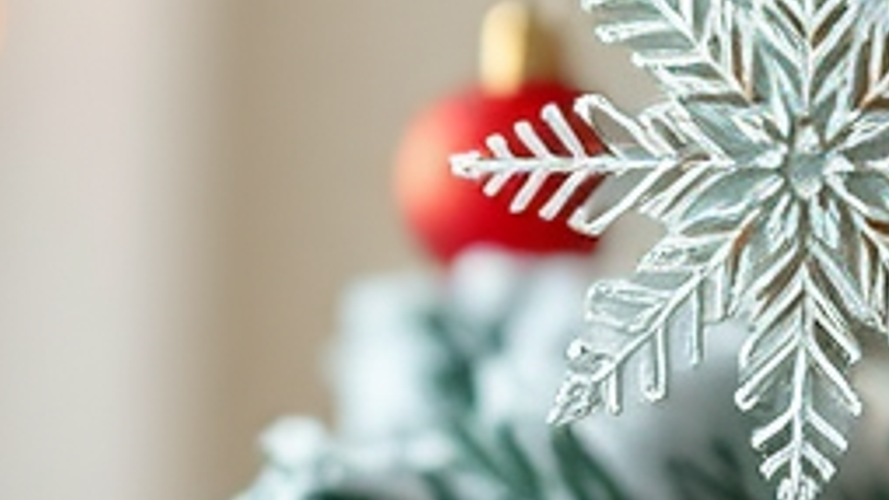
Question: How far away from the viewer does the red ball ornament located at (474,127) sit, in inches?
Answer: Depth: 33.5 inches.

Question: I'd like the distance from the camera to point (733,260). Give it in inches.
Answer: 27.6 inches, roughly.

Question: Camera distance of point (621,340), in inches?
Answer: It's roughly 27.6 inches from the lens.

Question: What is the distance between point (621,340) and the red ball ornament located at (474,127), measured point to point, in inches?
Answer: 6.2 inches

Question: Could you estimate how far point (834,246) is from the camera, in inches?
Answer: That's 27.5 inches.

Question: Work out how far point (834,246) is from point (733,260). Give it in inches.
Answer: ~0.6 inches

